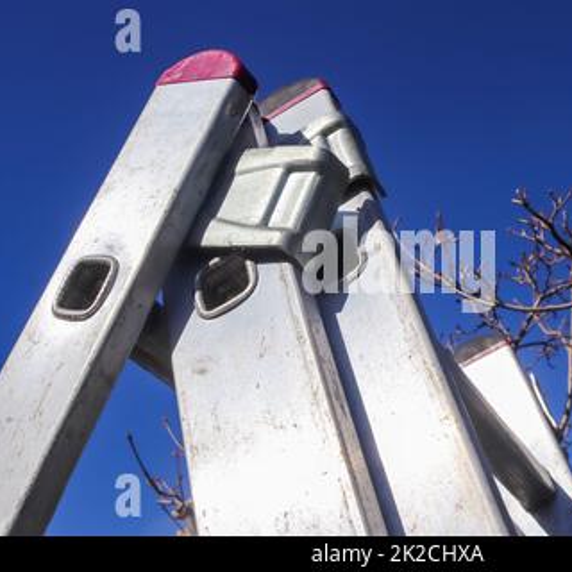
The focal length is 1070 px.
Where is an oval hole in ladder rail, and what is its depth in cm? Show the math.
Position in the image: (86, 288)
Edges: (61, 317), (109, 256)
Size in the image = sqrt((109 - 61)^2 + (317 - 256)^2) = 78 px
Physical size ≈ 4.6 cm
Distance from the camera = focal length * physical size / size in the image = 1070 * 4.6 / 78 = 63.1 cm
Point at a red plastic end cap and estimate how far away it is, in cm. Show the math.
Position in the image: (208, 70)
Edges: (161, 74), (247, 70)
Size in the image = sqrt((247 - 161)^2 + (74 - 70)^2) = 86 px
Physical size ≈ 5.9 cm
Distance from the camera = focal length * physical size / size in the image = 1070 * 5.9 / 86 = 73.4 cm
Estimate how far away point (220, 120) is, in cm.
69.2
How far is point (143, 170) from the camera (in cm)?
67.3
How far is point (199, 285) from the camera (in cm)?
65.5
